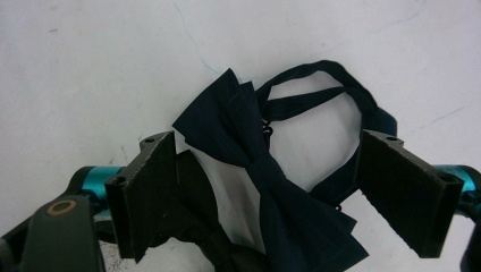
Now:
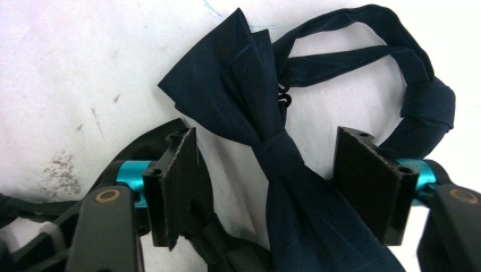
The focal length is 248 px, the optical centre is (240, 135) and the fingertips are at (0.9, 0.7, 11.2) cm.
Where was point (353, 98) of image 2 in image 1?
[322, 127]
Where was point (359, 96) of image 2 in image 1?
[326, 125]
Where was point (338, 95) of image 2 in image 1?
[310, 126]
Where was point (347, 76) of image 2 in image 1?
[315, 111]
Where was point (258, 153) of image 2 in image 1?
[250, 171]
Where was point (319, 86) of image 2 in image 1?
[294, 120]
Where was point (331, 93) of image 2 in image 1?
[305, 124]
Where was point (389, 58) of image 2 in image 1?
[346, 95]
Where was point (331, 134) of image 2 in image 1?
[309, 156]
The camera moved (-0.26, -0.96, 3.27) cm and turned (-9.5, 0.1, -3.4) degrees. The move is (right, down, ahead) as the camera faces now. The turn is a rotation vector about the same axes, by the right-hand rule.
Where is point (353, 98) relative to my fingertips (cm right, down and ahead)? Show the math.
In image 1: (322, 127)
Lens distortion: small
With the camera's turn undone = (322, 127) rotated by (9.5, -0.1, 3.4) degrees = (325, 90)
Shift in x = 325 − 353 = -28 px
Pixels from centre = 325 − 240 = 85 px
Depth = (focal length × move right − pixels from centre × move ahead) ÷ shift = (248 × (-0.26) − 85 × 3.27) ÷ (-28) = (-64.48 − 277.95) ÷ (-28) = -342.43 ÷ (-28) = 12.2 cm
Right of the camera = (x − centre x) × depth ÷ focal length = (353 − 240) × 12.2 ÷ 248 = 5.6 cm
Down from the camera = (y − centre y) × depth ÷ focal length = (98 − 135) × 12.2 ÷ 248 = -1.8 cm
Offset = (right, down, depth) − fingertips = (5.6, -1.8, 12.2) − (0.9, 0.7, 11.2) = (4.7, -2.5, 1.0) cm
Between the fingers? no
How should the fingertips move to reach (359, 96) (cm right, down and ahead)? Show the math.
In image 1: (326, 125)
Lens distortion: small
With the camera's turn undone = (326, 125) rotated by (9.5, -0.1, 3.4) degrees = (329, 88)
Shift in x = 329 − 359 = -30 px
Pixels from centre = 329 − 240 = 89 px
Depth = (focal length × move right − pixels from centre × move ahead) ÷ shift = (248 × (-0.26) − 89 × 3.27) ÷ (-30) = (-64.48 − 291.03) ÷ (-30) = -355.51 ÷ (-30) = 11.9 cm
Right of the camera = (x − centre x) × depth ÷ focal length = (359 − 240) × 11.9 ÷ 248 = 5.7 cm
Down from the camera = (y − centre y) × depth ÷ focal length = (96 − 135) × 11.9 ÷ 248 = -1.9 cm
Offset = (right, down, depth) − fingertips = (5.7, -1.9, 11.9) − (0.9, 0.7, 11.2) = (4.8, -2.6, 0.7) cm
Between the fingers? no
